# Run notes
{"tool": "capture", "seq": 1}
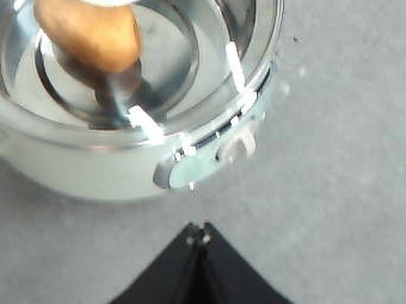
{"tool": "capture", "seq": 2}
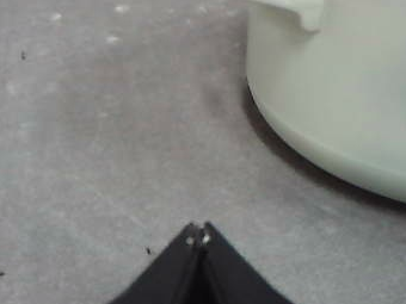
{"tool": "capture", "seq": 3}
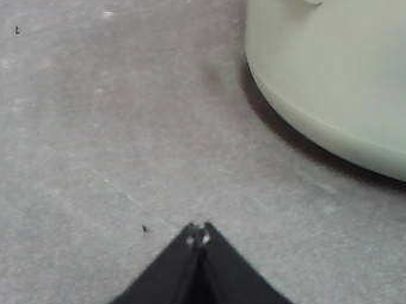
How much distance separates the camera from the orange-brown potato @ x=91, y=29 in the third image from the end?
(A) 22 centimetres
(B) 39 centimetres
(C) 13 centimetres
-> (B) 39 centimetres
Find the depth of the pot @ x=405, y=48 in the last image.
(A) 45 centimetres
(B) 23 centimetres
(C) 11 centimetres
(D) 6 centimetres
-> (B) 23 centimetres
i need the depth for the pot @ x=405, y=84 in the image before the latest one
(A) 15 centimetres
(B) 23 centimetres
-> (B) 23 centimetres
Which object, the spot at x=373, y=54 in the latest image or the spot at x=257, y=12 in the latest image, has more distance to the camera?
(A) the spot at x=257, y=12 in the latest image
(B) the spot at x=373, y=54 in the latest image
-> (A) the spot at x=257, y=12 in the latest image
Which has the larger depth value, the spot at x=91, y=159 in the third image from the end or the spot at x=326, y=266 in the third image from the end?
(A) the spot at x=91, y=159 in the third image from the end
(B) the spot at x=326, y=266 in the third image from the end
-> (B) the spot at x=326, y=266 in the third image from the end
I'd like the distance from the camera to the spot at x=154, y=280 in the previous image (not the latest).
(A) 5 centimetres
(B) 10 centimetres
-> (B) 10 centimetres
